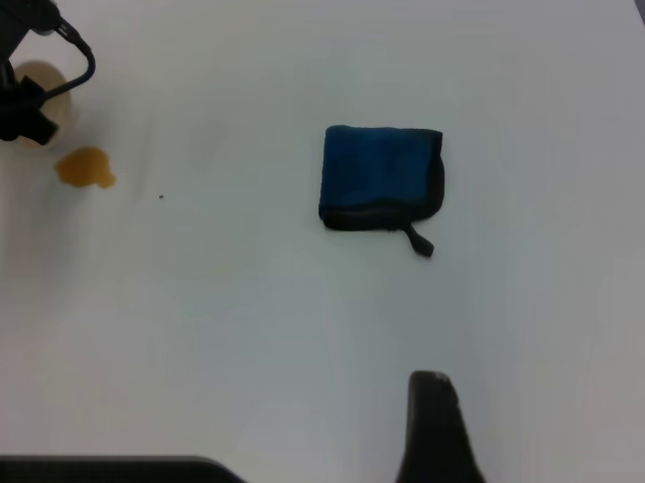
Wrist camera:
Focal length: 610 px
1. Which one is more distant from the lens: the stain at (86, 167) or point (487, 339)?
The stain at (86, 167).
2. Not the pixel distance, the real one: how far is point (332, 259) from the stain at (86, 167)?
26.8 centimetres.
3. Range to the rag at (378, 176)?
56.7 centimetres.
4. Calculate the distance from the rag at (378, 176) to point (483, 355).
18.6 centimetres.
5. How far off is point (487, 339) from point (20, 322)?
39.3 centimetres.
